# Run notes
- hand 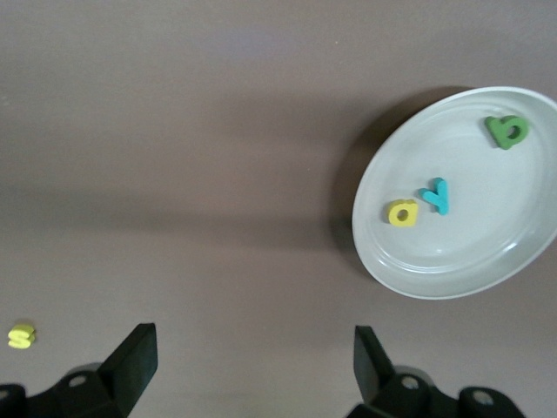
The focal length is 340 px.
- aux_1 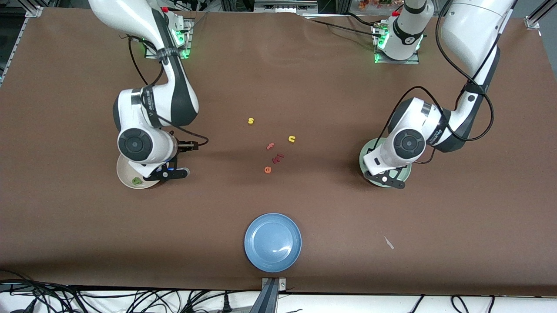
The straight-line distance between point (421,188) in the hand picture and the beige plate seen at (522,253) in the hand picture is 13 cm.
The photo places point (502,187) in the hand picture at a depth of 30 cm.
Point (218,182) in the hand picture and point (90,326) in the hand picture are 21 cm apart.
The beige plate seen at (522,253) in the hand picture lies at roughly 32 cm from the camera.
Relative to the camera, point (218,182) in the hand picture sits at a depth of 28 cm.
